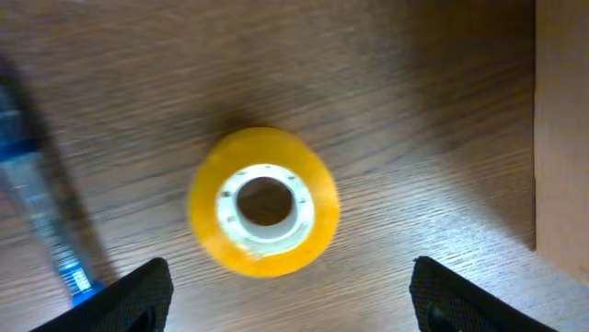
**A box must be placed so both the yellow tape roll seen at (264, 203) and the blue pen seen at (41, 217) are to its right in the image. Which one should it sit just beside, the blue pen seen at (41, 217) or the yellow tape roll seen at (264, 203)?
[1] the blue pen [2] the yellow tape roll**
1

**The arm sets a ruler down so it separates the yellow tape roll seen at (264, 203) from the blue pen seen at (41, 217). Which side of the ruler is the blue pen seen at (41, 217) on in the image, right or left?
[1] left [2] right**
1

